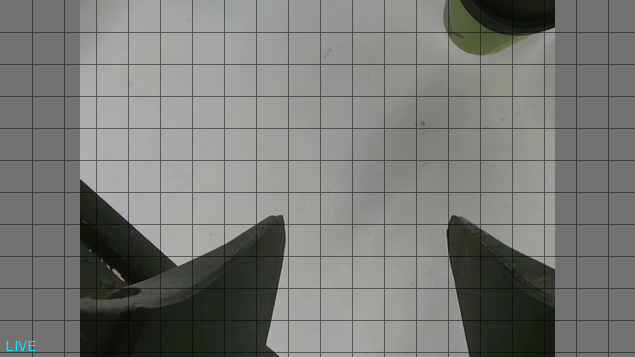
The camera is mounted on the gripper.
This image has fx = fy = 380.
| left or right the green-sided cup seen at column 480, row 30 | Right. |
